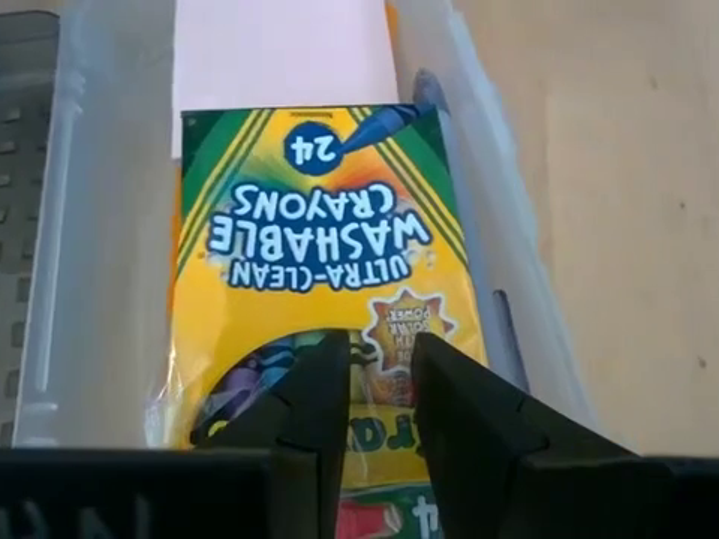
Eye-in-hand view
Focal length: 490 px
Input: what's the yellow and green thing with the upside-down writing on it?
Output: it's a box of ultra-clean washable crayons.
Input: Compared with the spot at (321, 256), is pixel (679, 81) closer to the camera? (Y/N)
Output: N
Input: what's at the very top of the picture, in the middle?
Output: it's a plain white sheet that looks like paper or card.
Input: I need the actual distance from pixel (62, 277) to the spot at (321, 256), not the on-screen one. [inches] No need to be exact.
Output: They're about 5 inches apart.
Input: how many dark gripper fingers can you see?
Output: there are two gripper fingers.
